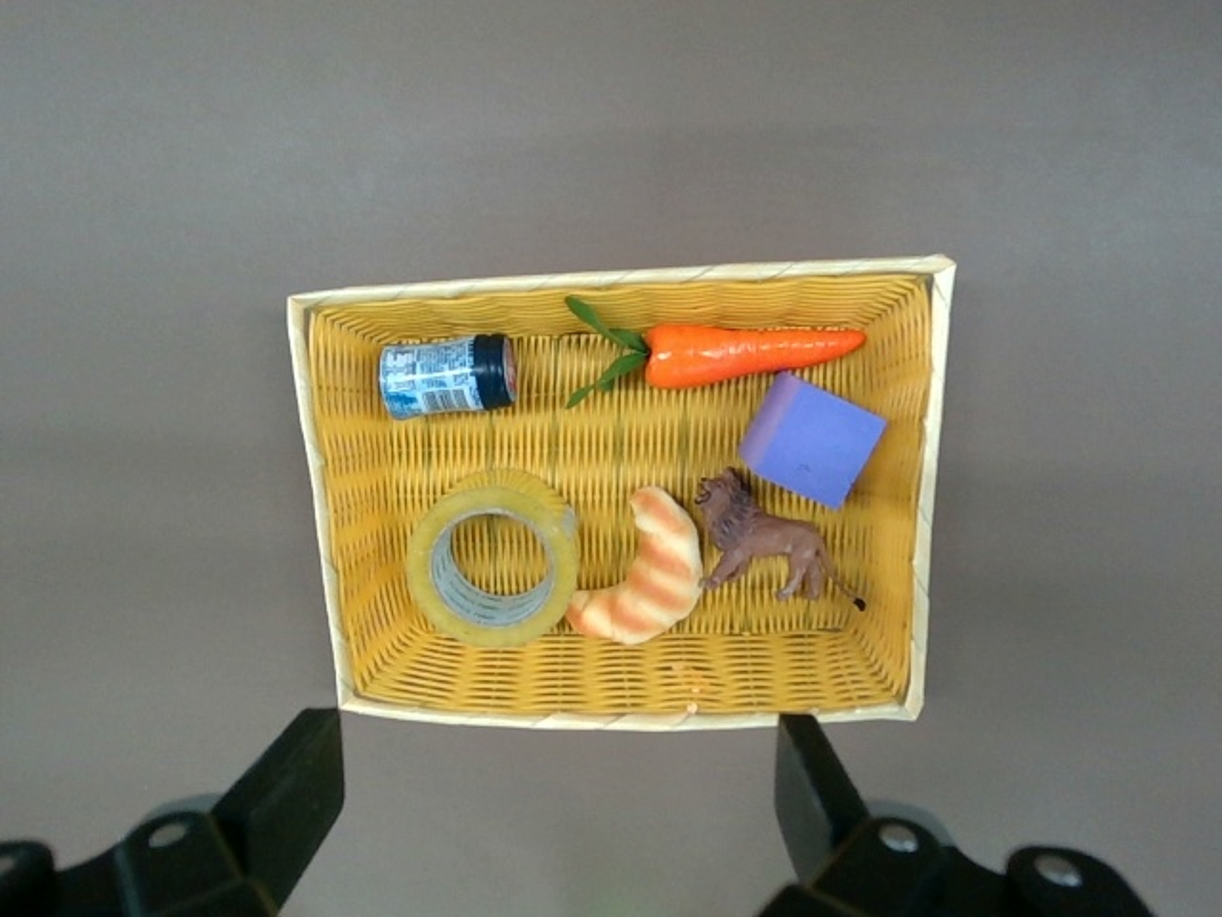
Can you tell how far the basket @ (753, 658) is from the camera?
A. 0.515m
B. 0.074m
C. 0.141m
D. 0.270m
A
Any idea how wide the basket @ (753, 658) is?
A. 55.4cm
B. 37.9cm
B
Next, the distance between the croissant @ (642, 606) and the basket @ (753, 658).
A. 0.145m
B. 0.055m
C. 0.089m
C
